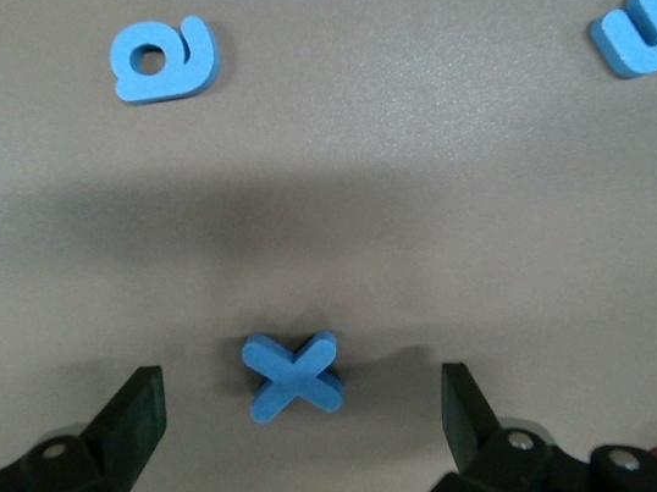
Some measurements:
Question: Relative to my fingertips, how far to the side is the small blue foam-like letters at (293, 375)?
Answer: left 0.3 centimeters

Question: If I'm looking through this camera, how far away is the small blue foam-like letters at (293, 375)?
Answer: 15.6 centimeters

